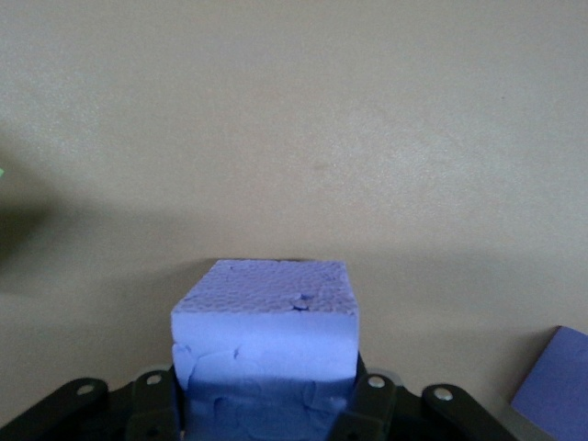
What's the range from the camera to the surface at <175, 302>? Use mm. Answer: about 179 millimeters
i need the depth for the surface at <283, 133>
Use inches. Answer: about 7.1 inches
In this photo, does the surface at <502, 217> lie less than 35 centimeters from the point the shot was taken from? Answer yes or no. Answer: yes
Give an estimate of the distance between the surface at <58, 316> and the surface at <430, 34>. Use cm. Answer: about 23.7 centimeters
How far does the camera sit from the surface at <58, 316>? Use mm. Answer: about 170 millimeters
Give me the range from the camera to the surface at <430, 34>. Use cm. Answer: about 18.8 centimeters
